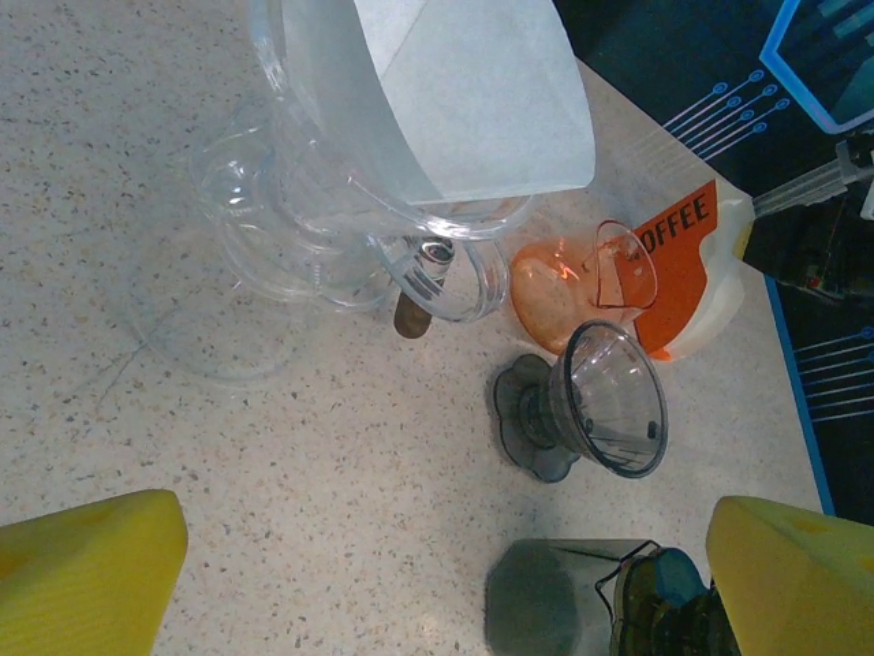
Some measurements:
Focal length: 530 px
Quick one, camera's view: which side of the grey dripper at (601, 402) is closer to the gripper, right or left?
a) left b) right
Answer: a)
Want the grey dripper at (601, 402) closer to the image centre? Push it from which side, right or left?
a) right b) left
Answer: a)
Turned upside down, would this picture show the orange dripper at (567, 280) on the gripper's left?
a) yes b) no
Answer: a)
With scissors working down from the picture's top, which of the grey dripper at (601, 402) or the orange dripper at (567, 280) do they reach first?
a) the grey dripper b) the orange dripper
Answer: b)
